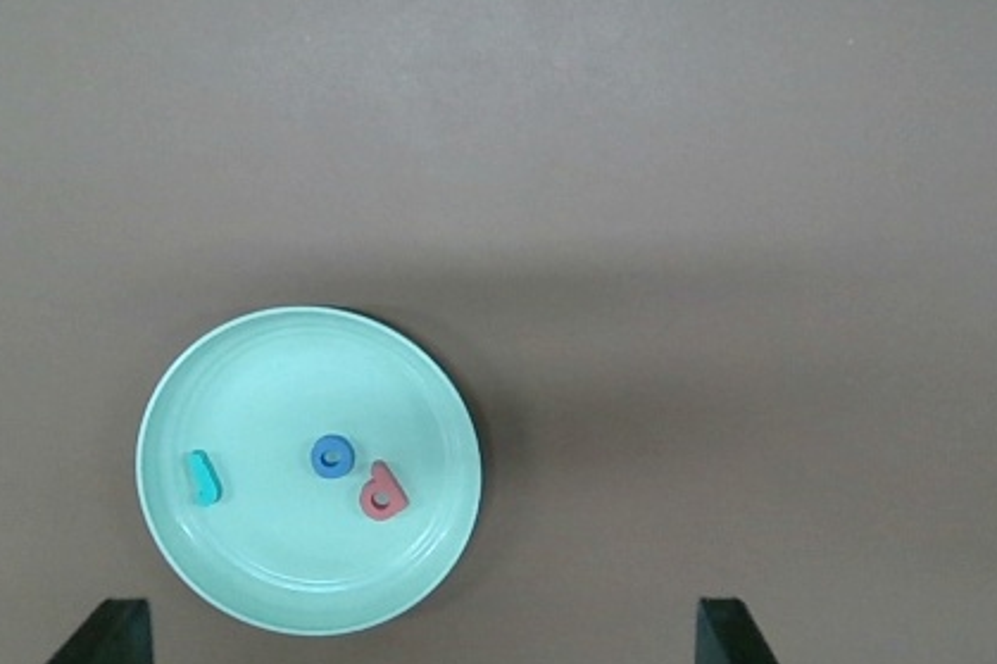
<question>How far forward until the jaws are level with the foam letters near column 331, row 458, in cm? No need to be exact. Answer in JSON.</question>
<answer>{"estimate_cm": 38}</answer>
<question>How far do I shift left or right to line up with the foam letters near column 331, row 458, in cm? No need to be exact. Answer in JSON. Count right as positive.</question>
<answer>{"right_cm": -8}</answer>
